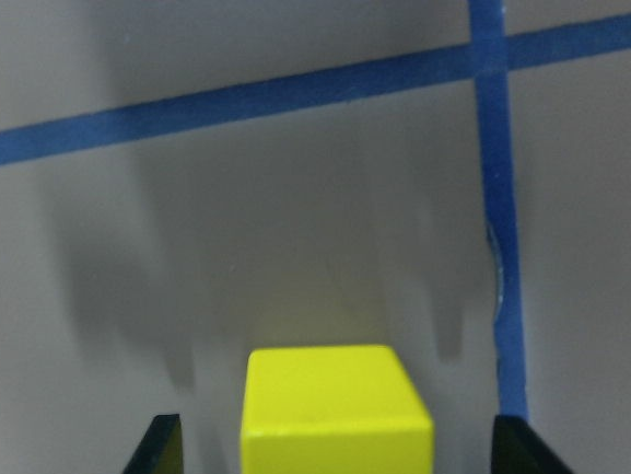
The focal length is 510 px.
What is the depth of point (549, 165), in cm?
17.2
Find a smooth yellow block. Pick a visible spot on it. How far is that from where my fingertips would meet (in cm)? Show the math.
Where the fingertips would meet: pixel (327, 385), depth ≈ 15.9 cm
Smooth yellow block: pixel (338, 437), depth ≈ 13.9 cm
Ahead = object depth − fingertip depth = 13.9 − 15.9 = -2.0 cm
Right of the fingertips ≈ 0.2 cm
Down from the fingertips ≈ 0.9 cm
Straight-line distance = √(ahead² + right² + down²) = √((-2.0)² + 0.2² + 0.9²) = 2.2 cm
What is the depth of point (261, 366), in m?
0.173
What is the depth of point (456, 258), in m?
0.179
